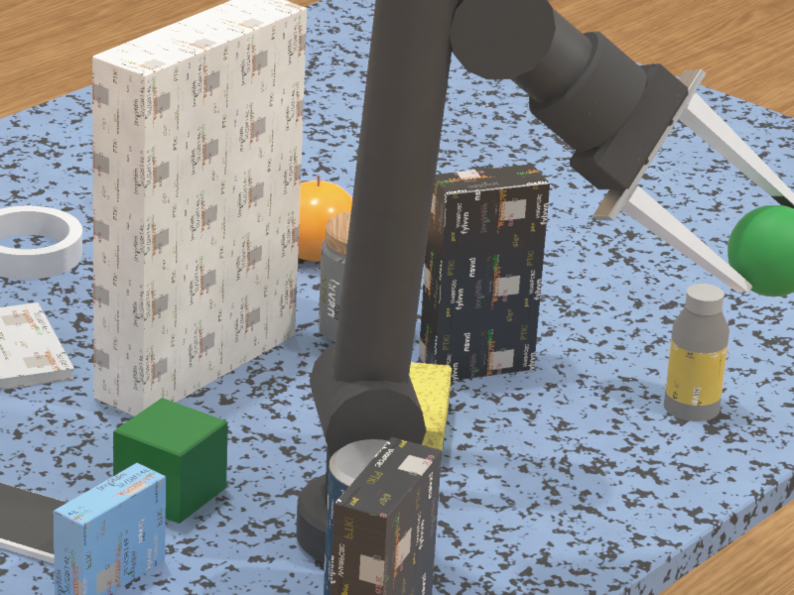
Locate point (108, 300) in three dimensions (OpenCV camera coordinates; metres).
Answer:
(-0.227, 0.003, 2.033)

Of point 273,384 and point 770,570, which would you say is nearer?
point 273,384

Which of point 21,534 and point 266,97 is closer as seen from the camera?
point 21,534

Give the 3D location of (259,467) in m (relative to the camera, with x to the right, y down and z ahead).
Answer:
(-0.107, 0.132, 2.005)

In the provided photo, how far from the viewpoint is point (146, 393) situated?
6.723ft

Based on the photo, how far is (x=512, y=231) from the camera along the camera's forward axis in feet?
6.861

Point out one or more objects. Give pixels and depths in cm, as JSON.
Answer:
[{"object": "box", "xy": [196, 199], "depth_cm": 201.9}]

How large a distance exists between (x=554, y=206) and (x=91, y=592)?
77.8cm

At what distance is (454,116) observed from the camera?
8.593 feet

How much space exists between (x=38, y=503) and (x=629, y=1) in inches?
124.65

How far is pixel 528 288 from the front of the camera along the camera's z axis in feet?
6.963

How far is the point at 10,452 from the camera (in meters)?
2.006

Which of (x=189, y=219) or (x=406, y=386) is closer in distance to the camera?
(x=406, y=386)

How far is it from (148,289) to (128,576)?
0.846 feet

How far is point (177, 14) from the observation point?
4.755m

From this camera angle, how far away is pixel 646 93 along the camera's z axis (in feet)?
5.884

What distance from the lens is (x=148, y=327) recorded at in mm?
2023

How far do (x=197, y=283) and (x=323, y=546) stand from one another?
282mm
